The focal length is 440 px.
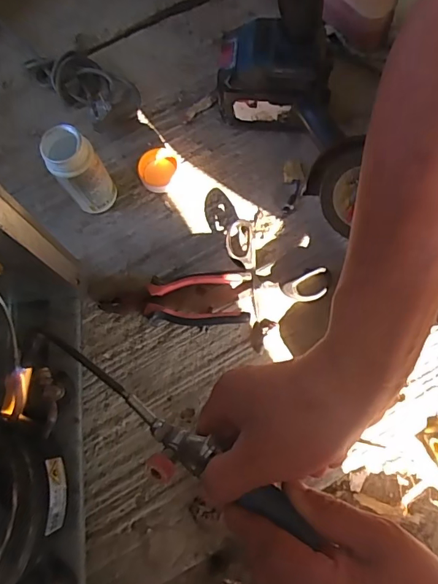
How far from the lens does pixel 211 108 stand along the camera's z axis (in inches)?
21.66

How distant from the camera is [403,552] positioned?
0.251 metres

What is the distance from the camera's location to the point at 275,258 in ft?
1.608

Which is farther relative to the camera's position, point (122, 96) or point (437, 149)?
point (122, 96)

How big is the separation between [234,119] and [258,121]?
0.029m

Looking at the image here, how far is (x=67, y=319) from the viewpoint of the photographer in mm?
463

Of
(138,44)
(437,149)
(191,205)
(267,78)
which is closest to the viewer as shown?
(437,149)

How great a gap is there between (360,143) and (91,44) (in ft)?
1.278

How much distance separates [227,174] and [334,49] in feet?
0.698

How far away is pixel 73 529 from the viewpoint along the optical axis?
40.7 centimetres

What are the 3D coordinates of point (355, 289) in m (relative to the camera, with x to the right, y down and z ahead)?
(0.075, -0.001, 0.242)

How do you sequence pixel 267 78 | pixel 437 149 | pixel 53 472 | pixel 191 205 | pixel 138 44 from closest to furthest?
pixel 437 149 → pixel 53 472 → pixel 267 78 → pixel 191 205 → pixel 138 44

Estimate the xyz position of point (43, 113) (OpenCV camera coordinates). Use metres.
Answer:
(-0.221, -0.225, 0.559)

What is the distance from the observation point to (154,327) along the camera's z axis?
18.72 inches

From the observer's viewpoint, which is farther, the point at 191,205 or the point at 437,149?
the point at 191,205

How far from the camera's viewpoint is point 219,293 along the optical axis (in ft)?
1.577

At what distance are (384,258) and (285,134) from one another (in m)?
0.343

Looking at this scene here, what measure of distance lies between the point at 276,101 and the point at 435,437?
1.258 ft

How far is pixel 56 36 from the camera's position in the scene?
1.887ft

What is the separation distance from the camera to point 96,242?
508mm

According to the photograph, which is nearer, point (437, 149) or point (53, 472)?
point (437, 149)

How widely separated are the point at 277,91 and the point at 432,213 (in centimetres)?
29.7

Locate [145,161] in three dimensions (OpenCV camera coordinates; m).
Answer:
(-0.085, -0.152, 0.517)
